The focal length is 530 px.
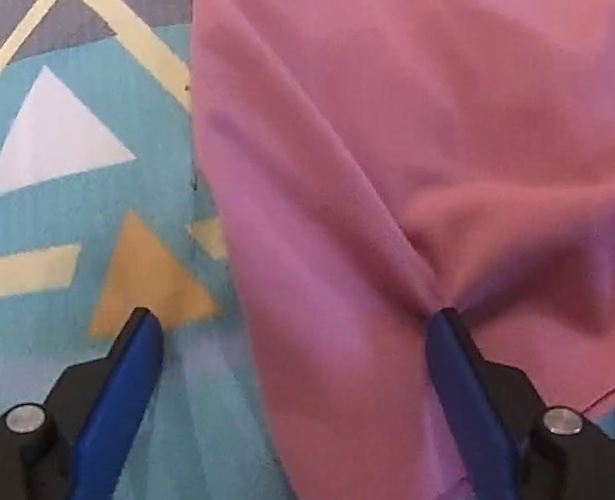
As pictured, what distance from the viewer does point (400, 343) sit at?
0.378 ft

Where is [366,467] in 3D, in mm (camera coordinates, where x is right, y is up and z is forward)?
(13, -47, 107)

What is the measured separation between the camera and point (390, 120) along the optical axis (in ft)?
0.432

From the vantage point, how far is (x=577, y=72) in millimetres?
139

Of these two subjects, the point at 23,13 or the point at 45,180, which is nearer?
the point at 45,180

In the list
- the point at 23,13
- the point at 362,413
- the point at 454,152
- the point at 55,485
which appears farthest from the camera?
the point at 23,13

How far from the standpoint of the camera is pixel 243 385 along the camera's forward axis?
0.112 metres

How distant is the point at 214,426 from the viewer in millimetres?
109

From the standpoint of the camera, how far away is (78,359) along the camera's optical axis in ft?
0.367

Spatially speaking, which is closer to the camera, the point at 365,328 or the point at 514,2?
the point at 365,328

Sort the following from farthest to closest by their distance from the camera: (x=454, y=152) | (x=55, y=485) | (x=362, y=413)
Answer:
(x=454, y=152)
(x=362, y=413)
(x=55, y=485)

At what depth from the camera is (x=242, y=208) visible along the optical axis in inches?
4.63

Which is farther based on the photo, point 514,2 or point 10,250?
point 514,2

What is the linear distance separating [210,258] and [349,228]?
0.107 feet

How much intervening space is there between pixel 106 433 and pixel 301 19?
12.0 centimetres

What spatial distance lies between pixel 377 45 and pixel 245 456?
11.2cm

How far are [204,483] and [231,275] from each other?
4.8 centimetres

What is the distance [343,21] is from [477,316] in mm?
90

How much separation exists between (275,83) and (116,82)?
46 mm

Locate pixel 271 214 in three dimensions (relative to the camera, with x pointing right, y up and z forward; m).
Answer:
(-0.008, 0.008, 0.118)

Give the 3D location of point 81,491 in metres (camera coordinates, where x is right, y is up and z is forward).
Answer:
(-0.033, -0.037, 0.068)

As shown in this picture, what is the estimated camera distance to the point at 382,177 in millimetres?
126

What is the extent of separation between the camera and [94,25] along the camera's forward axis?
144 millimetres
